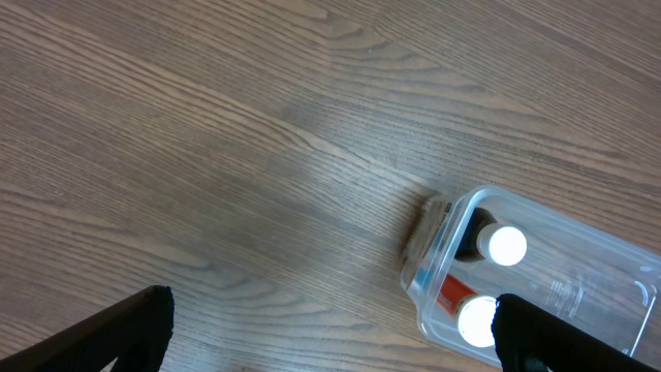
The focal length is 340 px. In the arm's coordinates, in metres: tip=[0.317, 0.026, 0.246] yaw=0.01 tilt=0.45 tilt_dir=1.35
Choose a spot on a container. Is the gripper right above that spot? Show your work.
Container: pixel (586, 275)
Spot straight below the gripper: (303, 215)
Error right in the picture ≈ 0.321 m
Error up in the picture ≈ -0.069 m
Picture right, in the arm's axes = (cos(yaw), sin(yaw)) = (cos(0.01), sin(0.01)) = (1.000, 0.010)
Picture up, in the arm's axes = (-sin(yaw), cos(yaw)) = (-0.010, 1.000)
Move = error right × picture right + error up × picture up = 0.321 × (1.000, 0.010) + (-0.069) × (-0.010, 1.000) = (0.322, -0.066) m
New position = tip + move = (0.317, 0.026) + (0.322, -0.066) = (0.639, -0.040) m
Distance to move = √(0.322² + (-0.066)²) = 0.329 m
Lined up (within 0.02 m)? 0.329 ≥ 0.02, so no
